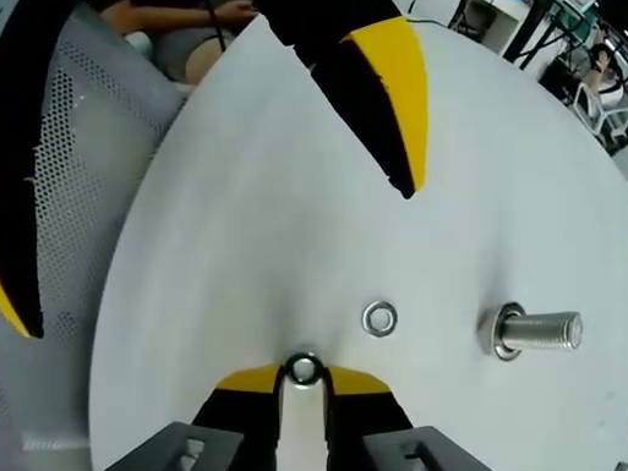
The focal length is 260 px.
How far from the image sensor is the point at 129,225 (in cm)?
13.1

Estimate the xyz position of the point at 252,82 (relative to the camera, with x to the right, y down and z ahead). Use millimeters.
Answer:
(-43, -117, 169)

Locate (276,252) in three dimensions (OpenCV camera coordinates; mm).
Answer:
(-19, 9, 132)

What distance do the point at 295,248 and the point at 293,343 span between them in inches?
1.88

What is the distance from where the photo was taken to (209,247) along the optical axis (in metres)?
0.131

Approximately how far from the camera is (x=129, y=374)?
4.14 inches

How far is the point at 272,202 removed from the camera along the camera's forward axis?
14.0cm

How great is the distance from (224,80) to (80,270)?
0.570ft

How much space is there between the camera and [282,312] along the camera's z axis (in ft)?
0.405

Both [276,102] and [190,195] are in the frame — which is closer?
[190,195]

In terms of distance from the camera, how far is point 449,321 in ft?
0.417

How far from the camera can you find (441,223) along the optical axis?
14.4cm

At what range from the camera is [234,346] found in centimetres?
11.7

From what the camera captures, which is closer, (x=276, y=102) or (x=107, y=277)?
(x=107, y=277)

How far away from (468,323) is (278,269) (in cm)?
11.4

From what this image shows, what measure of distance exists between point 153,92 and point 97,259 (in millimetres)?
125

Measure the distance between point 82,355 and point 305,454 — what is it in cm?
15.9

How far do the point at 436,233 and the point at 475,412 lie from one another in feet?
0.388

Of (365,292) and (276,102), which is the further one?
(276,102)

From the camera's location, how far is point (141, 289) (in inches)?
4.77

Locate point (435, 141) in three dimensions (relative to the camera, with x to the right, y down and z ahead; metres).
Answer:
(0.087, -0.068, 0.163)
